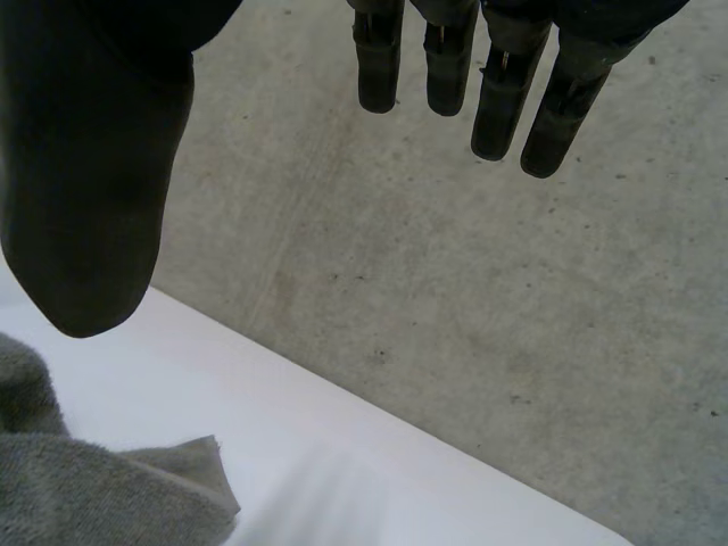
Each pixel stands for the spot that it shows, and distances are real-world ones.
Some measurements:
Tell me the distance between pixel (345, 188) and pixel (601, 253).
around 36.9 centimetres
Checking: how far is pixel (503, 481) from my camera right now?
around 62.8 centimetres
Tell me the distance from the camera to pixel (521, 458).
around 64.5 centimetres
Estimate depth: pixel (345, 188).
around 67.1 centimetres
